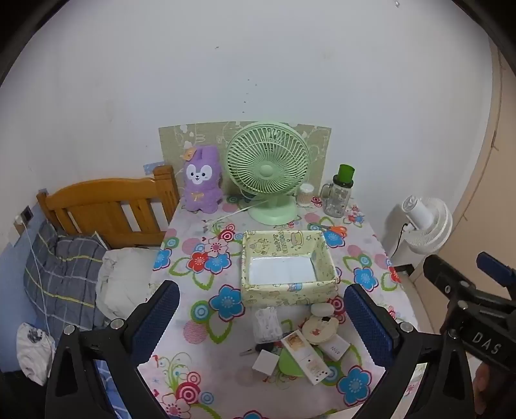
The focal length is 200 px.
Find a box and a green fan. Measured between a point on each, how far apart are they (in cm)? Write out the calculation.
Box: pixel (287, 268), depth ≈ 50.1 cm
Green fan: pixel (267, 157), depth ≈ 44.1 cm
Difference in the image plane ≈ 27.3 cm
Depth difference = 50.1 - 44.1 = 6.0 cm
Total distance = √(difference in the image plane² + depth difference²) = √(27.3² + 6.0²) = 28.0 cm
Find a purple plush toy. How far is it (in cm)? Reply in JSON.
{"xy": [203, 170], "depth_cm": 60.5}
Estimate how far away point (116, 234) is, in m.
0.81
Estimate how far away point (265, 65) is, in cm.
45.2
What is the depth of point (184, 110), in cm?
52.8
